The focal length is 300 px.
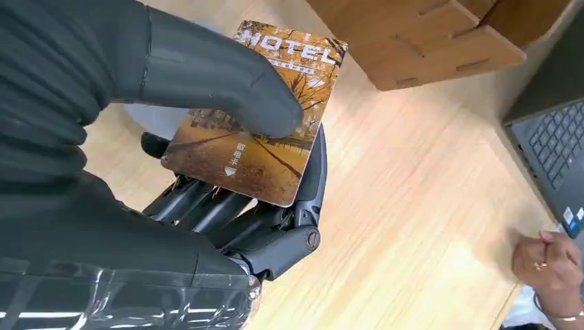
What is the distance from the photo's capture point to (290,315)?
0.276 meters

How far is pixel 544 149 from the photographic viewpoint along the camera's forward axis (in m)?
0.385

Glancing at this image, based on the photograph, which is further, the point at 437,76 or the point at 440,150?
the point at 440,150

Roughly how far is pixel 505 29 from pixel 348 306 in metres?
0.278

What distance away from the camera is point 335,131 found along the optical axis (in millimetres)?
276

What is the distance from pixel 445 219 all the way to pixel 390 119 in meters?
0.148

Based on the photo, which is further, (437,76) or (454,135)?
(454,135)

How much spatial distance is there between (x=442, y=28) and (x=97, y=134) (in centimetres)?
24.1

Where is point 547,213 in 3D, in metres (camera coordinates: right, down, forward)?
(0.376, 0.068, 0.435)

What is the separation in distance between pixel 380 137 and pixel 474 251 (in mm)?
221

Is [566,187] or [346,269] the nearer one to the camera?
[346,269]

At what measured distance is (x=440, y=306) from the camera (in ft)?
1.211

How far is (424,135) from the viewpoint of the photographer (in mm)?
323

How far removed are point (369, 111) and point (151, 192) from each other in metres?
0.205

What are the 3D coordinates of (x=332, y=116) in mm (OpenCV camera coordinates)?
(37, -47, 273)

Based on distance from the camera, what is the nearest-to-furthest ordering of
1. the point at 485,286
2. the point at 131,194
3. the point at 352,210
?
the point at 131,194, the point at 352,210, the point at 485,286

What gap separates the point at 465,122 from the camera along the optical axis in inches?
13.61

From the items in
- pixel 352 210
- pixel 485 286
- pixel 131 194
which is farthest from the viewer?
pixel 485 286

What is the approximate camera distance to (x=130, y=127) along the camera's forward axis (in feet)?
0.692

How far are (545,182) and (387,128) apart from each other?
267 millimetres

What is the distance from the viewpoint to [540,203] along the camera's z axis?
425mm

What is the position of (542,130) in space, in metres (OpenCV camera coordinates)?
(0.320, -0.047, 0.378)

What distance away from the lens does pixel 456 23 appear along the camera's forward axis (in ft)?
0.590
